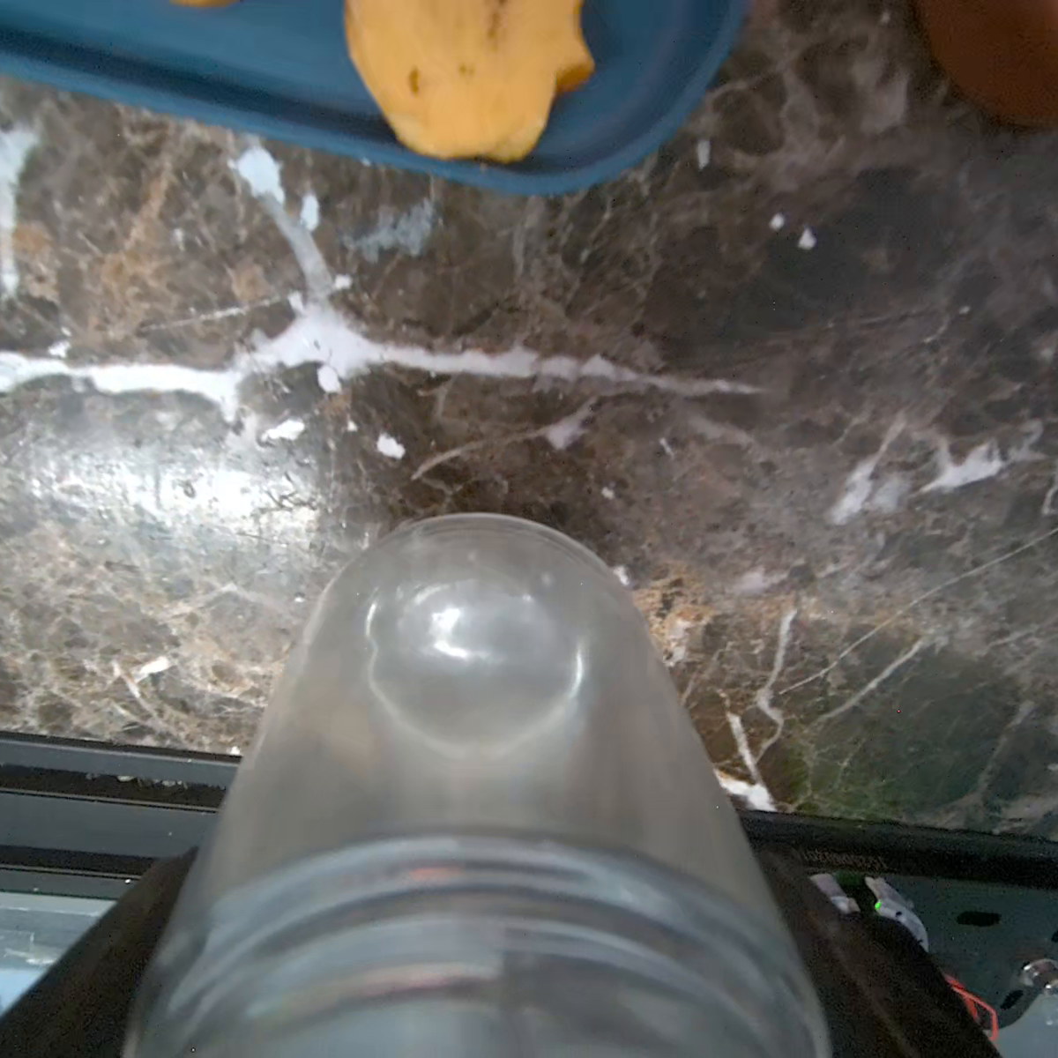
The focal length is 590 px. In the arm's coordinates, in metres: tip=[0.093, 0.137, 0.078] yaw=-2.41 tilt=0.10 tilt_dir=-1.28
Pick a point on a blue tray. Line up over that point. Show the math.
Blue tray: at (253, 68)
Going straight down, the gripper lands at: (464, 640)
Gap right in the image: about -0.040 m
Gap up in the image: about 0.118 m
Image right, in the arm's axes = (cos(yaw), sin(yaw)) = (cos(-2.41), sin(-2.41)) = (-0.744, -0.668)
Image up, in the arm's axes = (-sin(yaw), cos(yaw)) = (0.668, -0.744)
Move = gap right * image right + gap up * image up = -0.040 * (-0.744, -0.668) + 0.118 * (0.668, -0.744) = (0.109, -0.061) m
New position = tip + move = (0.093, 0.137) + (0.109, -0.061) = (0.202, 0.076) m
Distance to move = sqrt(0.109^2 + (-0.061)^2) = 0.125 m
Lined up before the move (within 0.02 m)? 0.125 >= 0.02, so no
